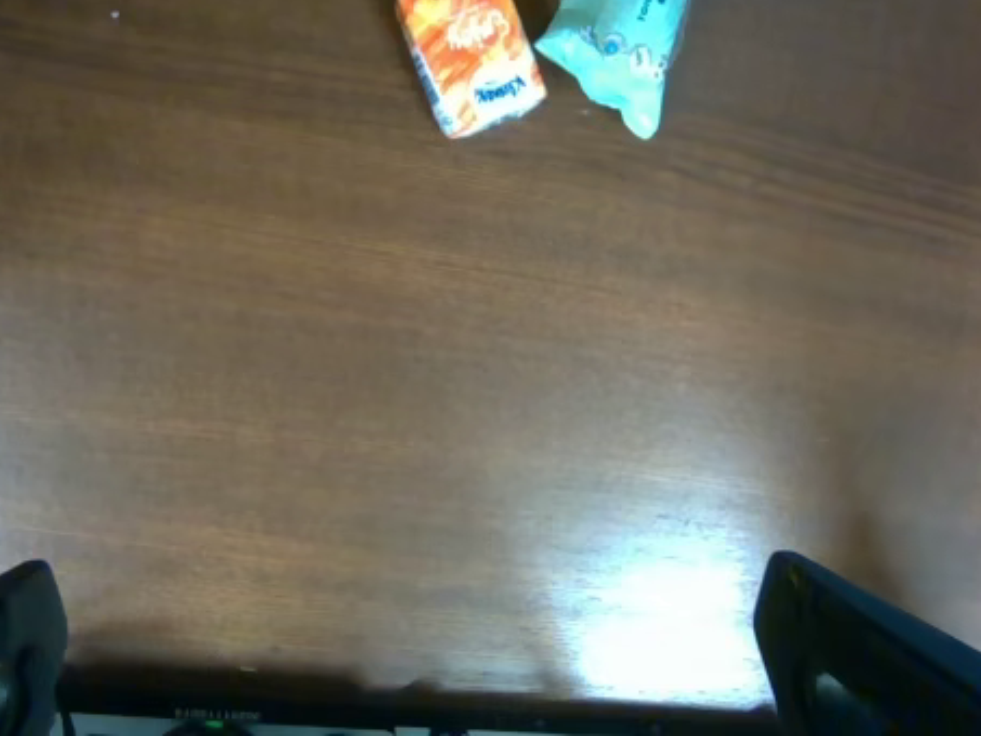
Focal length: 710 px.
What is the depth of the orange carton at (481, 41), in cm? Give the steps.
Physical size ≈ 5.5 cm
Edge pixels: (416, 67), (521, 27)
Size in pixels = √((521 - 416)² + (67 - 27)²) = 112 px
Depth = focal length × physical size / size in pixels = 710 × 5.5 / 112 = 34.9 cm
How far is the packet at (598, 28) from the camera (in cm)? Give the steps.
Physical size ≈ 6.3 cm
Edge pixels: (555, 17), (677, 49)
Size in pixels = √((677 - 555)² + (49 - 17)²) = 126 px
Depth = focal length × physical size / size in pixels = 710 × 6.3 / 126 = 35.5 cm
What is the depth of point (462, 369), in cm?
39.2
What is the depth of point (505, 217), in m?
0.39
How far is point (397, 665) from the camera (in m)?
0.41
